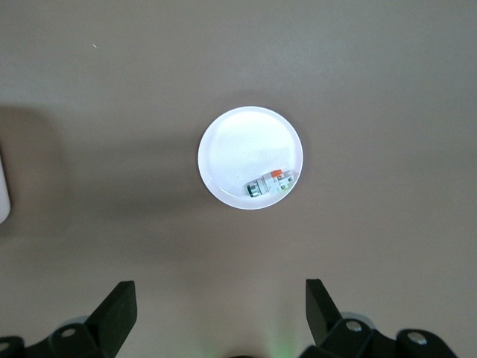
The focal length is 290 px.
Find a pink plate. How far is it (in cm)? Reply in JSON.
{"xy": [231, 156], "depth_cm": 52.1}
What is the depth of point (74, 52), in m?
0.477
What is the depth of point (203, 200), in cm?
54.8
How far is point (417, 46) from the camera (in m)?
0.473
